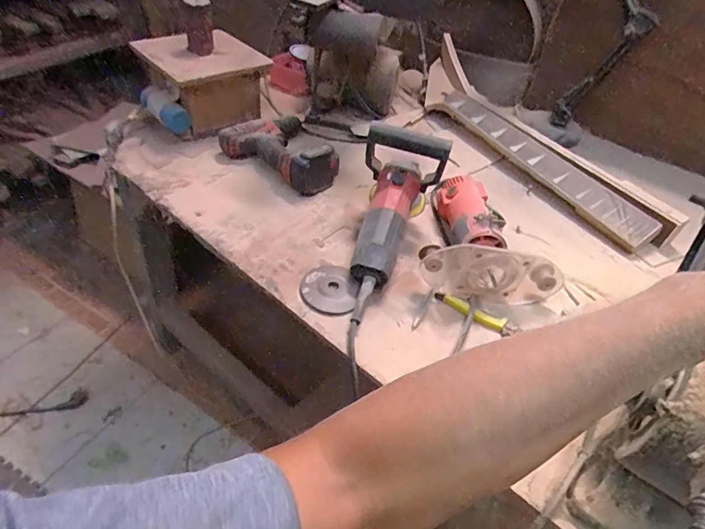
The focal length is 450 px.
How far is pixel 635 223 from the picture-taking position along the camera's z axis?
746 millimetres

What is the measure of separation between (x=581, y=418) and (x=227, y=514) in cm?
19.1

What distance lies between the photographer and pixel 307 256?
668mm

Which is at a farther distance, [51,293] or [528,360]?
[51,293]

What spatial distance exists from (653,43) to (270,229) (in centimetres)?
82.5

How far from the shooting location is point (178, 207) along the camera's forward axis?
74.0 centimetres

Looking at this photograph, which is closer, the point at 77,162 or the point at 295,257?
the point at 295,257

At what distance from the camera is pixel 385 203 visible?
2.143 ft

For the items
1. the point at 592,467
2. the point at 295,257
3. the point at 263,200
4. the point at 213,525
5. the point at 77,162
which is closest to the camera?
the point at 213,525

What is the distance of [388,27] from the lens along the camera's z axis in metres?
0.800

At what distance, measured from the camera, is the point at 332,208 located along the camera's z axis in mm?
762

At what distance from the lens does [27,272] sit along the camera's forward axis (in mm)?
1469

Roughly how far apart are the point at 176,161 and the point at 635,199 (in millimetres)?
819

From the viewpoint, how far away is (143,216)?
131.4 cm

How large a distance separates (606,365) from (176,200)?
682mm

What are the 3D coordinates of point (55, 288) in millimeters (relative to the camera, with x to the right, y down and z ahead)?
(-969, 80, 1461)

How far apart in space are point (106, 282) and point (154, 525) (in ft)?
4.746

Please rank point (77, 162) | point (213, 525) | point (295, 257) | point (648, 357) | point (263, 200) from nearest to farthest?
point (213, 525)
point (648, 357)
point (295, 257)
point (263, 200)
point (77, 162)

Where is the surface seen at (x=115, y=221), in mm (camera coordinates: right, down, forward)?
(-717, -131, 1353)

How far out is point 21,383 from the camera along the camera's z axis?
120.9cm

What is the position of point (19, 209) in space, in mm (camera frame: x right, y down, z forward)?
(-1084, -180, 1458)

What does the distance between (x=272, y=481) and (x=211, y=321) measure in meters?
1.258

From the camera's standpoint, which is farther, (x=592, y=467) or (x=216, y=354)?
(x=216, y=354)
